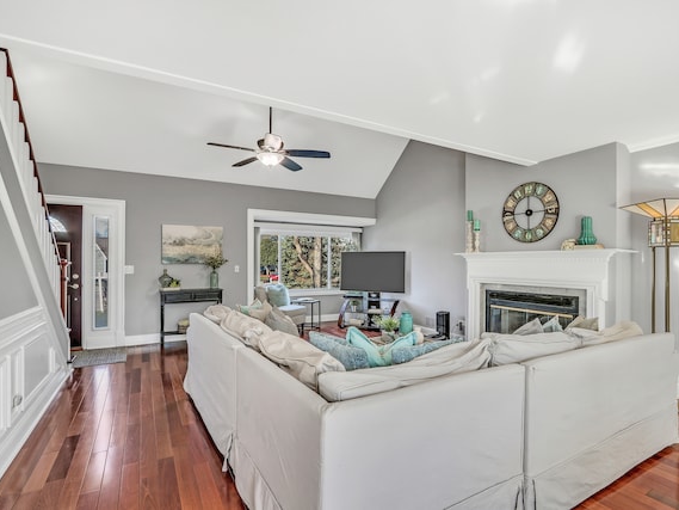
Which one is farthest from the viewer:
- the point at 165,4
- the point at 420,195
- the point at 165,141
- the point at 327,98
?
the point at 420,195

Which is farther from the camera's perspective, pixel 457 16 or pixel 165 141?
pixel 165 141

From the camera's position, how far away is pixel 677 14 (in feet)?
5.81

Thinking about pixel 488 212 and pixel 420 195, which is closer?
pixel 488 212

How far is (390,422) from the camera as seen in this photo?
52.9 inches

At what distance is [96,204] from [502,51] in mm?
5287

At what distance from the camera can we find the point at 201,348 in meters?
2.96

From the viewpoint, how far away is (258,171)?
5.99 metres

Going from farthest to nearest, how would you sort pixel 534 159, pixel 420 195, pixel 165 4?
pixel 420 195
pixel 534 159
pixel 165 4

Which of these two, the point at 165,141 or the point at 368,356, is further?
the point at 165,141

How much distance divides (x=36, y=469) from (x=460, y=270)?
186 inches

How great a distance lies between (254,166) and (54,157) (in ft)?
8.11

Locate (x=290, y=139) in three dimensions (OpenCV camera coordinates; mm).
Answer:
(-679, -1631, 5461)

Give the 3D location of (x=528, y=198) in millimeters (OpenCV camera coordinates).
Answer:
(2151, -637, 4289)

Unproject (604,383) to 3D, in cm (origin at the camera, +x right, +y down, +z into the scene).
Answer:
(142, 69, 200)

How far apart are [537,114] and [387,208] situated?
4.16m

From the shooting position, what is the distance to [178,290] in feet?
18.2

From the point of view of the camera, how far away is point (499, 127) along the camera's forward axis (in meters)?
3.17

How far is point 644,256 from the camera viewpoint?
356 centimetres

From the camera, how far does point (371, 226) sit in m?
7.56

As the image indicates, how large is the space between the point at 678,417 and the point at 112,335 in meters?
6.16

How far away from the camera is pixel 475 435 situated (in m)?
1.56

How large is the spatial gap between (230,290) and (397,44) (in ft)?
15.9
